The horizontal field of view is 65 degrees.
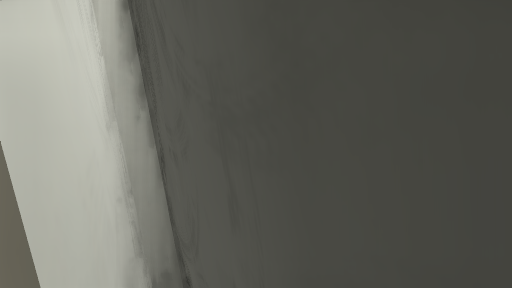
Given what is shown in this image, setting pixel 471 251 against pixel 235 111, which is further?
pixel 235 111

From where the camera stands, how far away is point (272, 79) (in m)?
0.332

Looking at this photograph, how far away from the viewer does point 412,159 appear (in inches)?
7.28

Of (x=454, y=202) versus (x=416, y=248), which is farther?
(x=416, y=248)

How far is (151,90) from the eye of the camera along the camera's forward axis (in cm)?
162.3

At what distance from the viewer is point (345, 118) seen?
0.768 feet

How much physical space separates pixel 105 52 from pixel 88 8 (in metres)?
0.786

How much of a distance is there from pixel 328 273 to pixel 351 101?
14.3cm

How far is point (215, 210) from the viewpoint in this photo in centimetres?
72.6

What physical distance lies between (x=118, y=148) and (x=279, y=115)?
107.1 cm

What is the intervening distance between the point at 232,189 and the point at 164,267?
1827 mm

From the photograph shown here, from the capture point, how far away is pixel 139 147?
207.4 cm

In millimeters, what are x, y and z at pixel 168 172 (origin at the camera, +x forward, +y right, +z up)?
(1621, -351, -114)

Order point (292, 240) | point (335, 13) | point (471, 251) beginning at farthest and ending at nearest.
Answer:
point (292, 240), point (335, 13), point (471, 251)

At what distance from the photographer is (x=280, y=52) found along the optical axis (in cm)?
30.5

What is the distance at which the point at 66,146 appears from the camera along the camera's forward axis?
0.266m

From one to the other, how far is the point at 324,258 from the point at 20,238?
0.220m

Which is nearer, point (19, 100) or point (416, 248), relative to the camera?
point (19, 100)

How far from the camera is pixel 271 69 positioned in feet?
1.082

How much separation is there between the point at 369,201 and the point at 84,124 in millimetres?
302

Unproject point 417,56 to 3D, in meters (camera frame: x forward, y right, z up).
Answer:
(0.169, 0.068, 0.037)

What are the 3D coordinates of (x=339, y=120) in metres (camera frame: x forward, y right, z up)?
(0.241, 0.050, 0.014)

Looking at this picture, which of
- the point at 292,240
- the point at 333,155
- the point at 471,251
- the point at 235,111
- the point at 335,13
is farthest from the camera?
the point at 235,111
